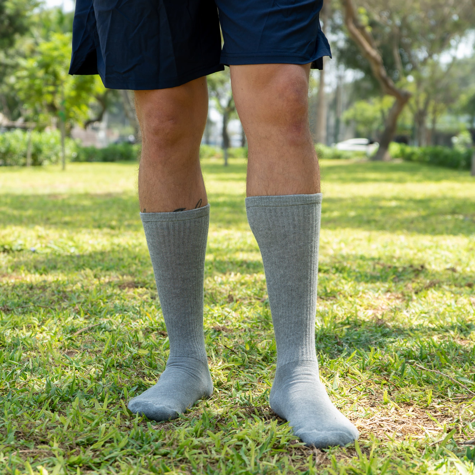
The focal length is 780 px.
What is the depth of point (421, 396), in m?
1.40
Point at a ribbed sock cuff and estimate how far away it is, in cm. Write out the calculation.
Pixel: (283, 200)
Endpoints: (245, 202), (321, 197)
Size in pixels = sqrt((321 - 245)**2 + (202 - 197)**2) = 76 px
Actual size ~ 12.4 cm
Distance = focal length * actual size / size in pixels = 780 * 12.4 / 76 = 127.3 cm
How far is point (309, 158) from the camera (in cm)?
128.4
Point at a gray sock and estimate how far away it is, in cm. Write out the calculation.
Pixel: (297, 315)
Endpoints: (279, 197), (316, 446)
Size in pixels = sqrt((316 - 279)**2 + (446 - 197)**2) = 252 px
Actual size ~ 41.4 cm
Distance = focal length * actual size / size in pixels = 780 * 41.4 / 252 = 128.1 cm
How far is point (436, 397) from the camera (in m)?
1.40
